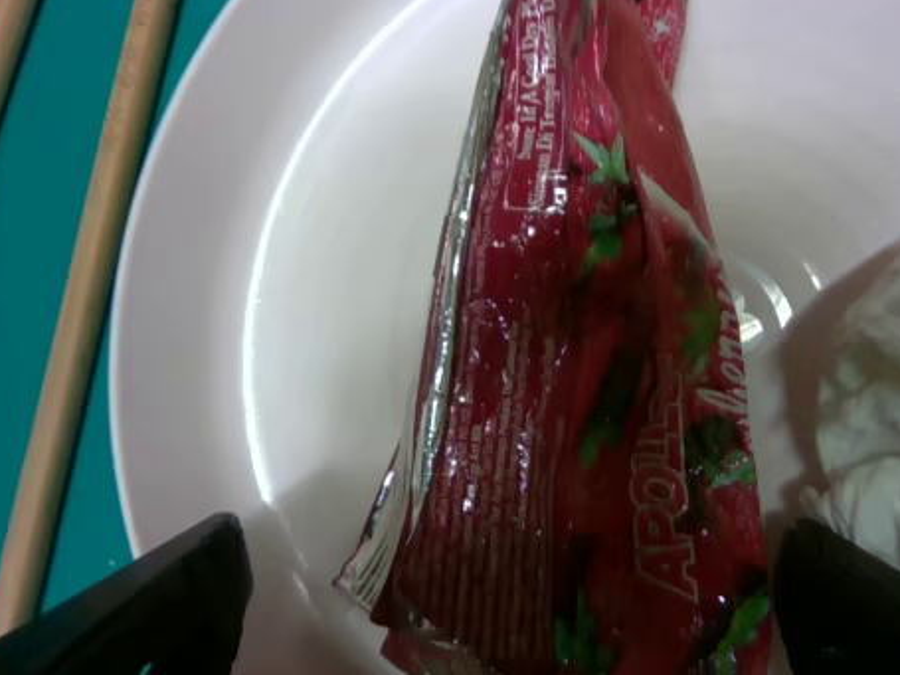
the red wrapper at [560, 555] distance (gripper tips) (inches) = 0.6
